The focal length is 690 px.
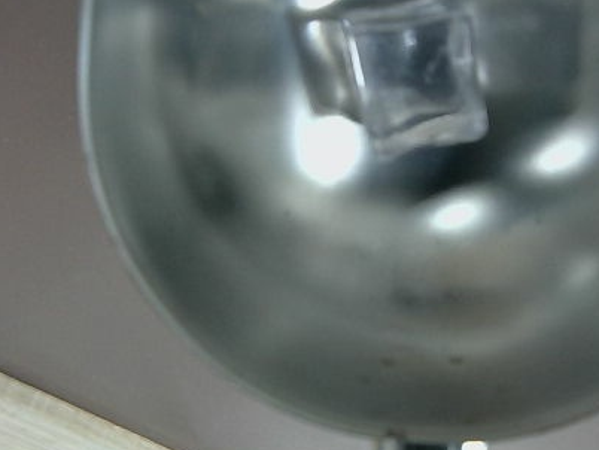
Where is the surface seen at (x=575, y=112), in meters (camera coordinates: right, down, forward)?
(0.069, -0.028, 0.167)

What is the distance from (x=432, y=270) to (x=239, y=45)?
0.268ft

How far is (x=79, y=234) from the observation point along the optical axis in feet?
1.267

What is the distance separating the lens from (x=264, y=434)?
49.6 centimetres

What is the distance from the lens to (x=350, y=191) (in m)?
0.160

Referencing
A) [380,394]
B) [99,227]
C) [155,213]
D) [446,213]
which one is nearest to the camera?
[380,394]

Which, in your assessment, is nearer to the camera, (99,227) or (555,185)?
(555,185)

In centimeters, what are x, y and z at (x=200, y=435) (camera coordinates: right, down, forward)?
(-7.0, 15.0, 50.2)

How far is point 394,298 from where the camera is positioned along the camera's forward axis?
14.5 centimetres

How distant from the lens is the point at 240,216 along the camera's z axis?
0.165 meters

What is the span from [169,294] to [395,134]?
0.064 metres

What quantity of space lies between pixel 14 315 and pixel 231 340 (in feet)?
1.069

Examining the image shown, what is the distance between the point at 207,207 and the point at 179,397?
332 mm

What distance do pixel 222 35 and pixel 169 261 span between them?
6.4 centimetres

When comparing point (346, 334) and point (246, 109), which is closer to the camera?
point (346, 334)

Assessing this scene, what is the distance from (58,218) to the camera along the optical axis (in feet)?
1.244

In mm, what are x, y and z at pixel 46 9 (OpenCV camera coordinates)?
(-108, -93, 304)

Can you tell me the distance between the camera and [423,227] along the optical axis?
15.3cm

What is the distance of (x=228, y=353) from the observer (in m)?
0.146

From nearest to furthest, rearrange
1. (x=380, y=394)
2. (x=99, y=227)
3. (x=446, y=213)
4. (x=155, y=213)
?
(x=380, y=394)
(x=446, y=213)
(x=155, y=213)
(x=99, y=227)

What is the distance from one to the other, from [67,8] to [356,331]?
0.744 feet

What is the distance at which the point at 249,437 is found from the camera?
49.9 cm

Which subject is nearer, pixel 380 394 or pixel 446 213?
pixel 380 394
